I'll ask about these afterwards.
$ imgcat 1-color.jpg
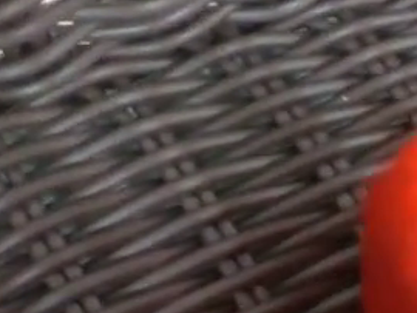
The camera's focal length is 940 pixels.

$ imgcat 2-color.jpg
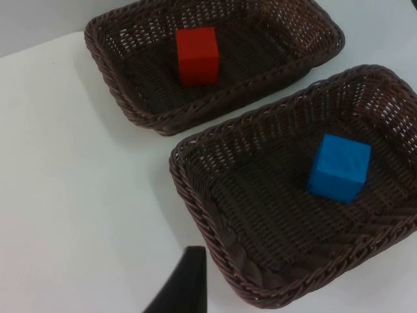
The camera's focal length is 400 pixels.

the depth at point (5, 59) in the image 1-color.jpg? 5.6 in or so.
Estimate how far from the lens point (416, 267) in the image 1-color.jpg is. The depth is 4.6 in.
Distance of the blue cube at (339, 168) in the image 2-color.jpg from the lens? It's 16.2 in away.
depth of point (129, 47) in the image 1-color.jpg That's 5.8 in.
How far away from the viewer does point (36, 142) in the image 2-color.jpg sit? 19.7 in, roughly.
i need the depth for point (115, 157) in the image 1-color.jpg Somewhere near 5.7 in.
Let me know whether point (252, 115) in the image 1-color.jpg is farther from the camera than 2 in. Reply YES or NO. YES.
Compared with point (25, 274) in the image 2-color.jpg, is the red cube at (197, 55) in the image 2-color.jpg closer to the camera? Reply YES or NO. NO.
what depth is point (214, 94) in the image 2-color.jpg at About 17.8 in.
